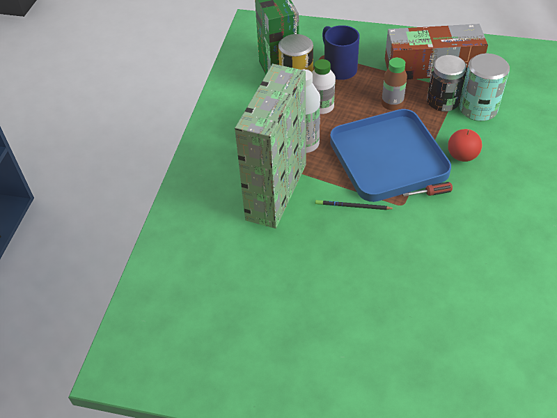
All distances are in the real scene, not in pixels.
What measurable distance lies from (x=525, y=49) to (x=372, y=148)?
45.4cm

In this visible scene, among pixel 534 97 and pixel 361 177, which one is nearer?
pixel 361 177

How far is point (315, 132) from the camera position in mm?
1252

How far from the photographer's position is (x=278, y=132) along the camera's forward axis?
103.8cm

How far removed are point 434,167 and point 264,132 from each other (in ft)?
1.273

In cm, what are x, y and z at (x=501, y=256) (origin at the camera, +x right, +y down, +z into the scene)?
(36.4, 7.7, 111.9)

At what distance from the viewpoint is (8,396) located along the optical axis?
78.67 inches

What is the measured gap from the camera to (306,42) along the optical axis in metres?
1.300

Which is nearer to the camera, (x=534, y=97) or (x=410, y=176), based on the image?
(x=410, y=176)

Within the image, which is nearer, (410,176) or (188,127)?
(410,176)

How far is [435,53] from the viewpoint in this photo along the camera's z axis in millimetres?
1360

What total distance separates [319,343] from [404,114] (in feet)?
1.707

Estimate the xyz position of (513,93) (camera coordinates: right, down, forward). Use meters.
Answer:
(0.470, -0.230, 1.369)

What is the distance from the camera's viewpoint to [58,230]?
2.388 m

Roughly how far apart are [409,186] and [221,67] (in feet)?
1.648

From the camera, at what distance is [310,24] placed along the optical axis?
1.540 meters

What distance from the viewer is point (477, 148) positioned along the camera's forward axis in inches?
48.01

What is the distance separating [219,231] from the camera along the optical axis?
117.1 cm

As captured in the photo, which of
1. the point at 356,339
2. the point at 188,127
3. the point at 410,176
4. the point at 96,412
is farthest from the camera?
the point at 96,412

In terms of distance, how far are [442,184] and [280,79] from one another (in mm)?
345

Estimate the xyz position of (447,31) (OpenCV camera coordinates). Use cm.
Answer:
(34.0, -35.7, 138.1)

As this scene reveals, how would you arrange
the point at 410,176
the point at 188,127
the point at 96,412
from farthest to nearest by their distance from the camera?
1. the point at 96,412
2. the point at 188,127
3. the point at 410,176

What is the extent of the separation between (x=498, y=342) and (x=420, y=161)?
14.77 inches
